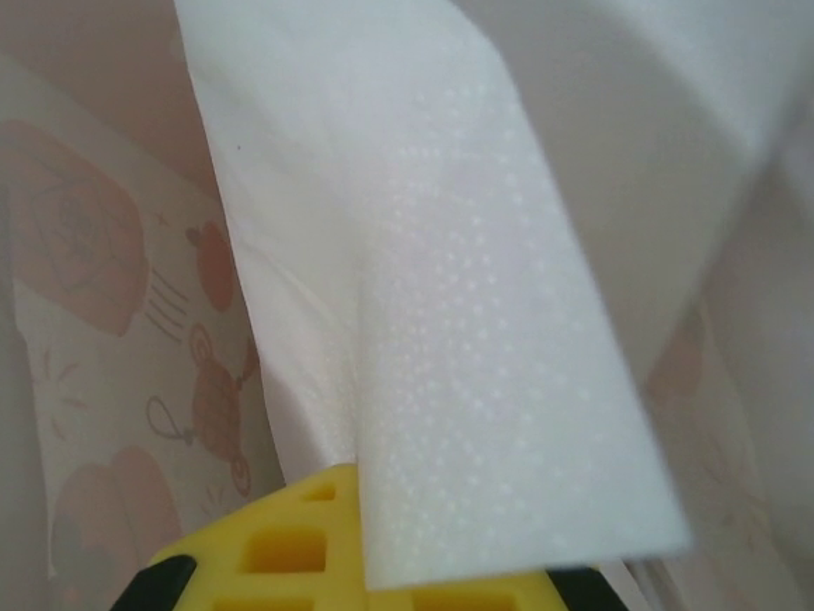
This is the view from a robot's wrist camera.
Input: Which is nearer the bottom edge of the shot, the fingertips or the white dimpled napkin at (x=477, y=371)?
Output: the fingertips
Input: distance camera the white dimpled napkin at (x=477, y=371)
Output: 0.056 meters
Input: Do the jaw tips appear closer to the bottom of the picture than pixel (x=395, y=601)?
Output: no
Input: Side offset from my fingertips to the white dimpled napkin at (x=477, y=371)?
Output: right by 0.011 meters
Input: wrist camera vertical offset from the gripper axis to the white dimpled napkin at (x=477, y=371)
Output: up by 0.040 meters
